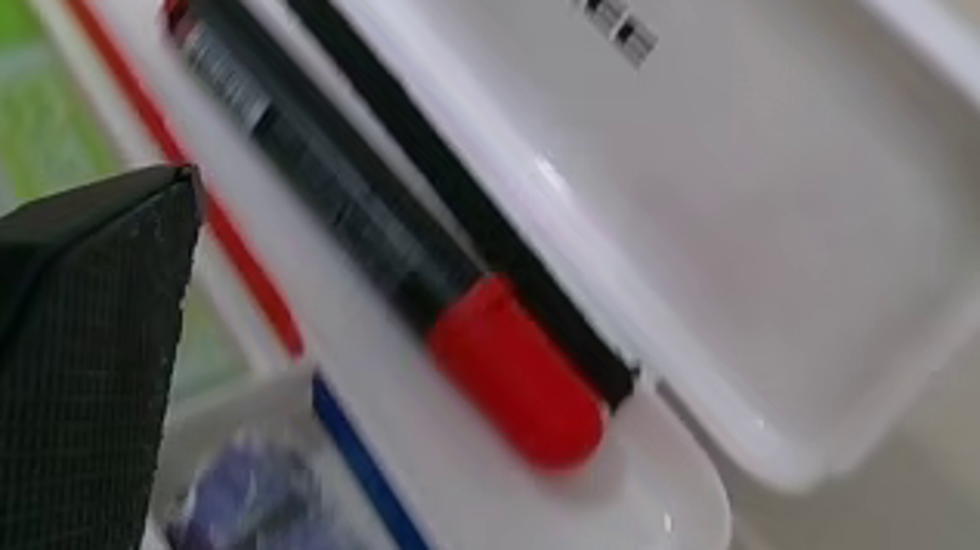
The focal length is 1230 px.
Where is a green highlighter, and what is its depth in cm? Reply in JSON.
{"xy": [10, 100], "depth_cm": 25.9}
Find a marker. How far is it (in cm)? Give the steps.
Location: (443, 291)
Edge pixels: (347, 253), (413, 197)
Size in the image = sqrt((413 - 347)^2 + (253 - 197)^2) = 87 px
Physical size ≈ 1.7 cm
Depth = focal length * physical size / size in the image = 1230 * 1.7 / 87 = 24.0 cm
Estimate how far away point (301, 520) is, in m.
0.20
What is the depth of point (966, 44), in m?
0.18
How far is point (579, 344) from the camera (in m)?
0.23
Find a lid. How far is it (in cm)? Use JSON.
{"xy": [703, 208], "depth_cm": 23.5}
